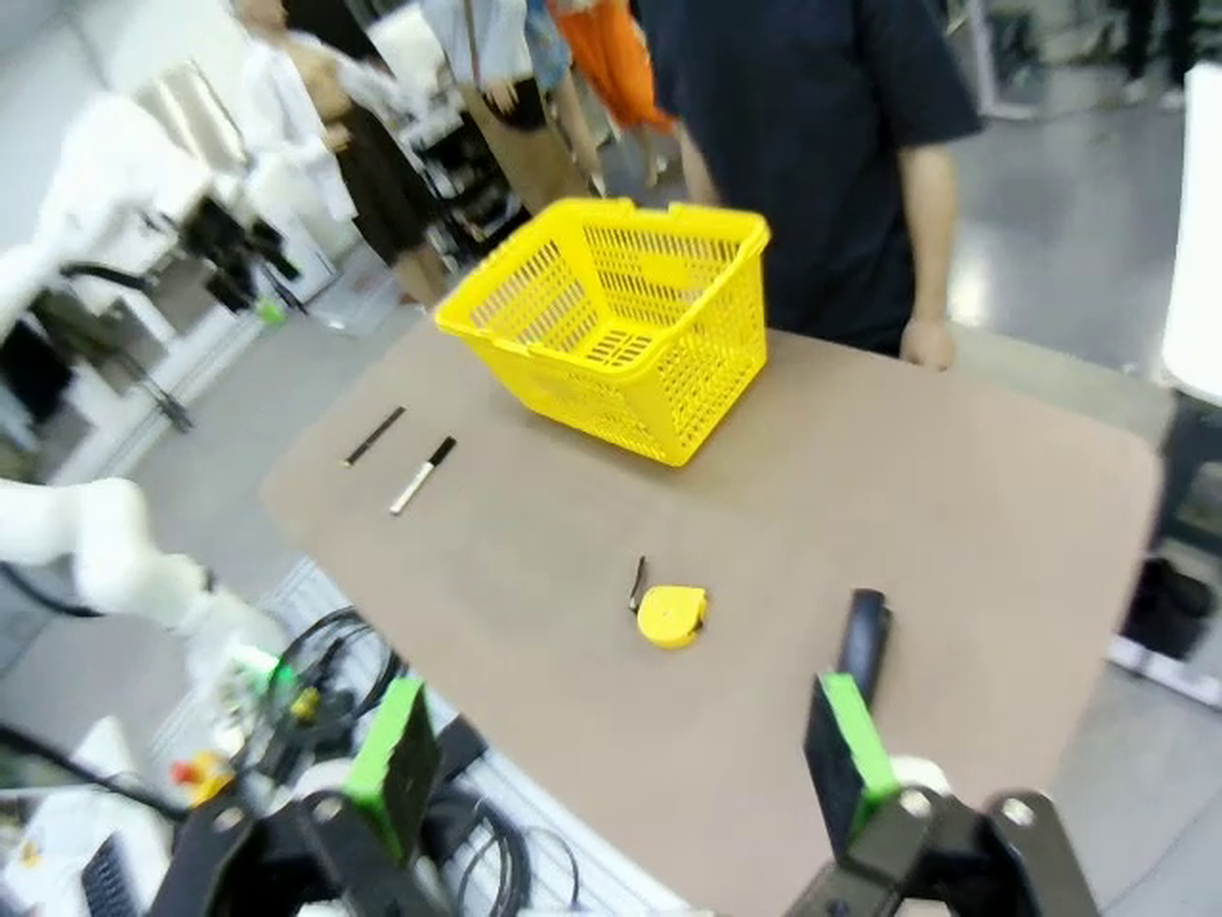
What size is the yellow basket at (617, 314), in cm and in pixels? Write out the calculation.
Physical size: about 31.6 cm
Edge pixels: (541, 413), (702, 209)
Size in the image = sqrt((702 - 541)^2 + (413 - 209)^2) = 260 px
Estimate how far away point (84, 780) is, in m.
0.484
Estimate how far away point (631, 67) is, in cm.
270.7
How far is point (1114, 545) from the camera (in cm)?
51.4
